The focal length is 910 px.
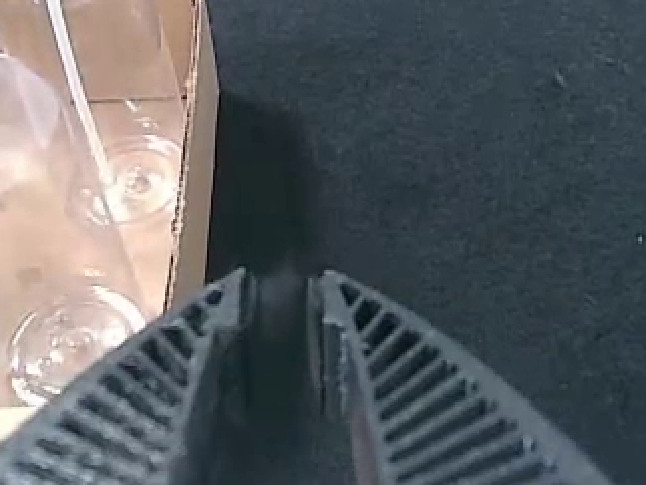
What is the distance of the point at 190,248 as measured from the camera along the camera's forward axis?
226 mm

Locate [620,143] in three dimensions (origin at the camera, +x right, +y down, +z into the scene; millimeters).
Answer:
(88, -29, 268)

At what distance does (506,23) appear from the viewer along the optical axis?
30.0 cm

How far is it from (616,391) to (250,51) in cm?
15.8

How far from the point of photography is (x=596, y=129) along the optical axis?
0.271 meters

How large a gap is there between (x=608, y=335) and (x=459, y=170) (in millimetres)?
64

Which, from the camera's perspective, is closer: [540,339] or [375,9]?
[540,339]

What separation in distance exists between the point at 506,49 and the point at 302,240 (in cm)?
9.8

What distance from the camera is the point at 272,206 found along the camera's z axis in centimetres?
26.4

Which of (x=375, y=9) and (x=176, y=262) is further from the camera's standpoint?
(x=375, y=9)

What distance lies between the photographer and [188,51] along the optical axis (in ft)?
0.889

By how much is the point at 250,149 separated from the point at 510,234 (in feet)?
0.269

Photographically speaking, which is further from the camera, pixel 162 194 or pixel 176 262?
pixel 162 194

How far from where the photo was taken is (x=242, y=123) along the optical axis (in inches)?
11.15

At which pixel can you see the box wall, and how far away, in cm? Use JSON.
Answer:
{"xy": [194, 111], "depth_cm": 23.9}

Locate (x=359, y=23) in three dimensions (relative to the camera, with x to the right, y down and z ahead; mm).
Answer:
(12, -75, 306)

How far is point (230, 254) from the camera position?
25.5cm

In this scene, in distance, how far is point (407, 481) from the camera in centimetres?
9.6
